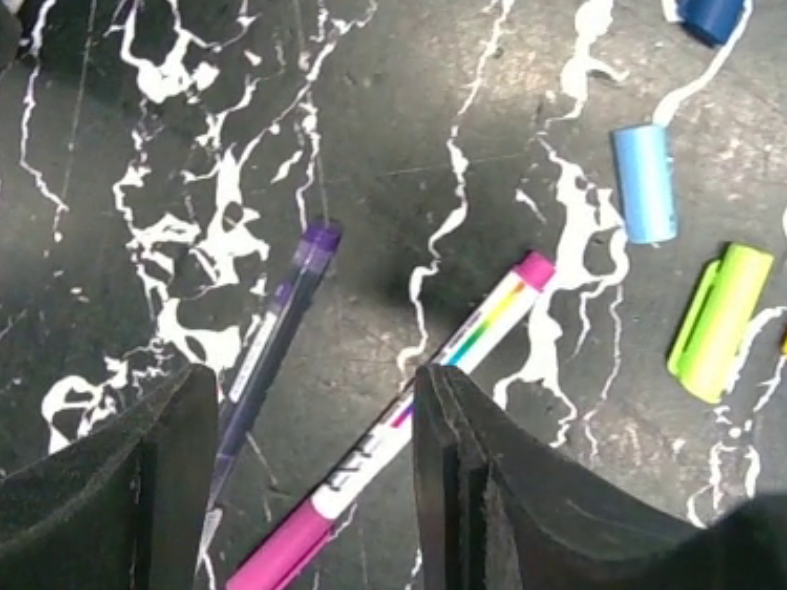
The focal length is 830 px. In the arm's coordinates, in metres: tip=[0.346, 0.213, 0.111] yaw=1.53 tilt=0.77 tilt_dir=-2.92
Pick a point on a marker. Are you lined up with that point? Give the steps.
Marker: at (269, 570)
Where the gripper would land if lowered straight down: (399, 298)
Gap right in the picture ≈ -0.038 m
Gap up in the picture ≈ -0.085 m
Picture right, in the arm's axes = (cos(yaw), sin(yaw)) = (cos(1.53), sin(1.53)) = (0.041, 0.999)
Picture up, in the arm's axes = (-sin(yaw), cos(yaw)) = (-0.999, 0.041)
Move = gap right × picture right + gap up × picture up = -0.038 × (0.041, 0.999) + (-0.085) × (-0.999, 0.041) = (0.083, -0.041) m
Target = tip + move = (0.346, 0.213) + (0.083, -0.041) = (0.429, 0.172) m
Length of the move = √(0.083² + (-0.041)²) = 0.093 m
Lined up (within 0.02 m)? 0.093 ≥ 0.02, so no
